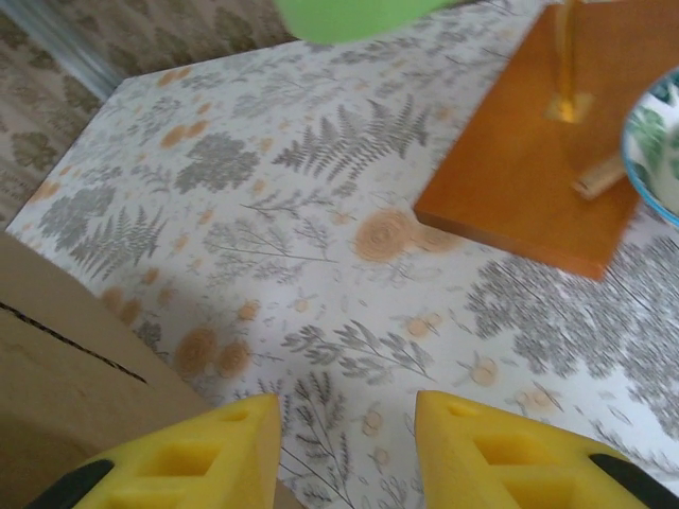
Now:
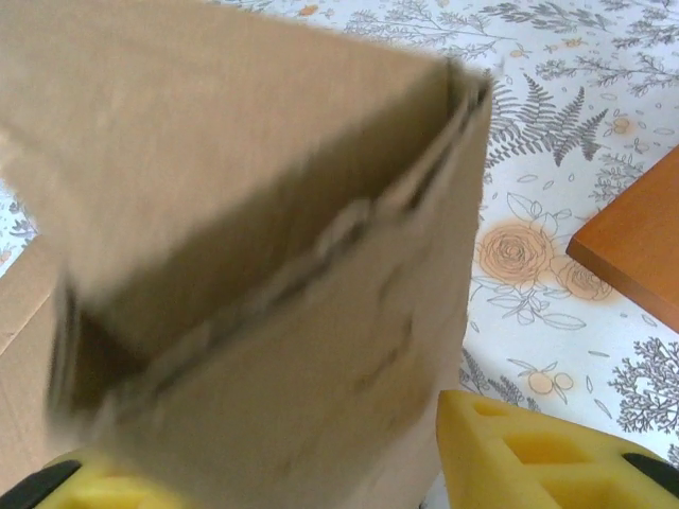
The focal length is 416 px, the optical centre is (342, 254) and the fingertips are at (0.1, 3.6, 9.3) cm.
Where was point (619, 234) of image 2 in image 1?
[442, 194]
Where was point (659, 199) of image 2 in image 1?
[466, 158]
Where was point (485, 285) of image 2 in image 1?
[365, 269]
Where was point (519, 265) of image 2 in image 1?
[387, 244]
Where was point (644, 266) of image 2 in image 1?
[465, 211]
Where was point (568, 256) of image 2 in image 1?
[420, 223]
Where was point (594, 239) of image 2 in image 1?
[427, 204]
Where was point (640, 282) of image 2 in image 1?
[467, 224]
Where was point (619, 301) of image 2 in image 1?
[462, 244]
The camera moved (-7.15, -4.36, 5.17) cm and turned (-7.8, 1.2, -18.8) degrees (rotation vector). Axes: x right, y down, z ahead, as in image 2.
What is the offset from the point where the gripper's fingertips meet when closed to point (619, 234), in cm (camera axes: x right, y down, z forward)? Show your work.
Match in image 1: (442, 194)
Lens distortion: small
Corrected for the turn = (442, 194) rotated by (7.8, -1.2, 18.8) degrees = (459, 171)
Parallax in x = 459 - 619 = -160 px
Pixels from centre = 459 - 342 = 117 px
Depth = (focal length * move right - pixels from centre * move ahead) / parallax = (416 * (-7.15) - 117 * 5.17) / (-160) = (-2974.4 - 604.89) / (-160) = -3579.29 / (-160) = 22.4 cm
Right of the camera: about 15.1 cm
Down from the camera: about -1.1 cm
From the fingertips = (right, down, depth) - fingertips = (15.1, -1.1, 22.4) - (0.1, 3.6, 9.3) = (15.0, -4.7, 13.1) cm
If I closed now, would that point be between the fingertips? no
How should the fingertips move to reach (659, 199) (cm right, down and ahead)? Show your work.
Match in image 1: (466, 158)
Lens distortion: small
Corrected for the turn = (466, 158) rotated by (7.8, -1.2, 18.8) degrees = (495, 144)
Parallax in x = 495 - 659 = -164 px
Pixels from centre = 495 - 342 = 153 px
Depth = (focal length * move right - pixels from centre * move ahead) / parallax = (416 * (-7.15) - 153 * 5.17) / (-164) = (-2974.4 - 791.01) / (-164) = -3765.41 / (-164) = 23.0 cm
Right of the camera: about 17.8 cm
Down from the camera: about -3.0 cm
From the fingertips = (right, down, depth) - fingertips = (17.8, -3.0, 23.0) - (0.1, 3.6, 9.3) = (17.7, -6.6, 13.7) cm
If I closed now, would that point be between the fingertips? no
